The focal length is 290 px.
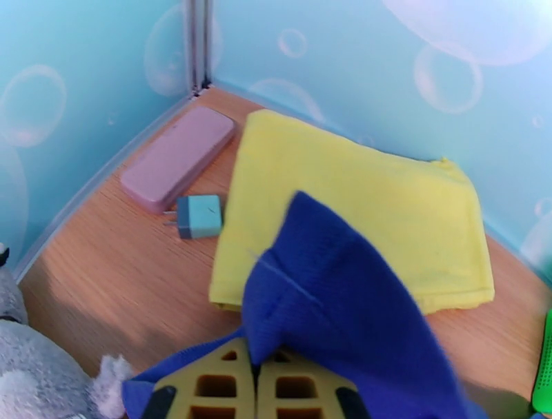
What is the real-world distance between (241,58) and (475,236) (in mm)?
457

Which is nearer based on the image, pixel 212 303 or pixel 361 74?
pixel 212 303

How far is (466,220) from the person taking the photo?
11.87 inches

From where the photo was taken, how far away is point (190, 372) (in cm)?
6.7

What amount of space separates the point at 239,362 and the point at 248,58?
1.575 ft

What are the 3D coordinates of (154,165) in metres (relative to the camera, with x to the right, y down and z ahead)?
(-0.124, -0.054, 0.323)

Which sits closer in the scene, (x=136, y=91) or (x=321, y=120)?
(x=136, y=91)

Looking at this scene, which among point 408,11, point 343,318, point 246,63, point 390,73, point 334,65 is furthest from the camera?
point 246,63

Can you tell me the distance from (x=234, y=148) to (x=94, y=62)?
0.766 feet

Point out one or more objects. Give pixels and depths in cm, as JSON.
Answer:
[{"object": "blue cloth", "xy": [338, 303], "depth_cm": 7.7}, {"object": "pink case", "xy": [179, 156], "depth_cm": 33.4}, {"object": "small teal plug", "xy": [199, 216], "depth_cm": 29.6}]

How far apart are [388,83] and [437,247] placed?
236 millimetres

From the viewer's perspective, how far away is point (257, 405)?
5.5 cm

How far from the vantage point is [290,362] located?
0.073m

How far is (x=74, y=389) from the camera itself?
148 mm

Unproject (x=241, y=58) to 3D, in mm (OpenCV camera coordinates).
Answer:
(-33, -267, 451)

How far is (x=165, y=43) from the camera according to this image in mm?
386

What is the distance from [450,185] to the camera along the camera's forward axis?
327mm

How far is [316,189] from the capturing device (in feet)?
1.057
